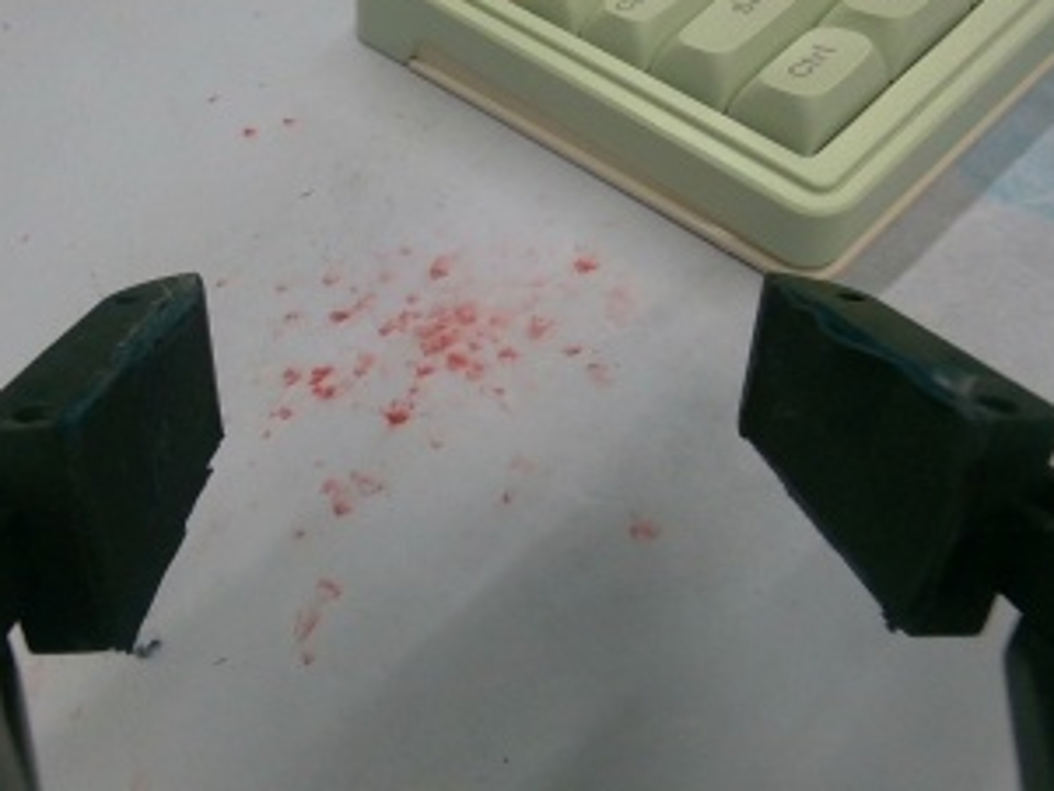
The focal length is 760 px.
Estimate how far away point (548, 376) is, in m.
0.149
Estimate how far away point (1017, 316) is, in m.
0.130
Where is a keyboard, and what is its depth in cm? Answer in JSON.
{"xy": [768, 82], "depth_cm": 13.3}
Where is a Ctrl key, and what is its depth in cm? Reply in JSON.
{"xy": [821, 82], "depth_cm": 12.9}
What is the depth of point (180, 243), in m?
0.197
